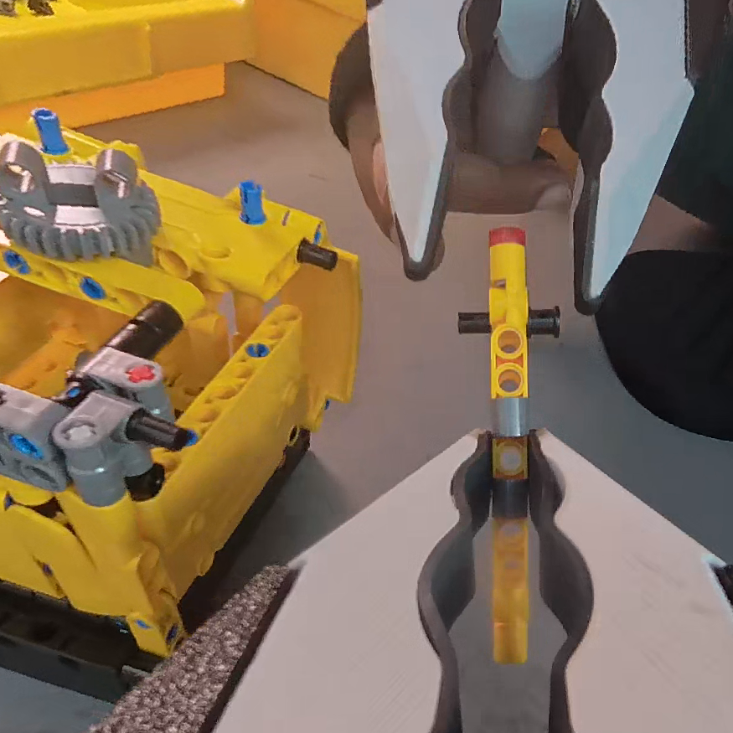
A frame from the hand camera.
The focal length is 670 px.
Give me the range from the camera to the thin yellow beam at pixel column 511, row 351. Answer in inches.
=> approximately 5.4 in
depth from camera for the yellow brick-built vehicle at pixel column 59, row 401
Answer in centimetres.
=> approximately 13.1 cm
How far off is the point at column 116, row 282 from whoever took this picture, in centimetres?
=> approximately 15.6 cm
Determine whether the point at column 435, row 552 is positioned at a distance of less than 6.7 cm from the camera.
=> no
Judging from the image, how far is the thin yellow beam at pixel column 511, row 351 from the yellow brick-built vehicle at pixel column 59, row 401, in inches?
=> approximately 3.2 in
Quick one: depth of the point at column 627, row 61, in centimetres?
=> approximately 17.2 cm
